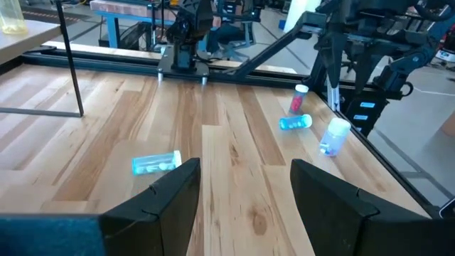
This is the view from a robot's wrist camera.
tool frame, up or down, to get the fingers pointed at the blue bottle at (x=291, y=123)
down
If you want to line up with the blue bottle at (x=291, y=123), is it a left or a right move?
right
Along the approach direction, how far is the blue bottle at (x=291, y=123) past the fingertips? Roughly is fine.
~0.33 meters
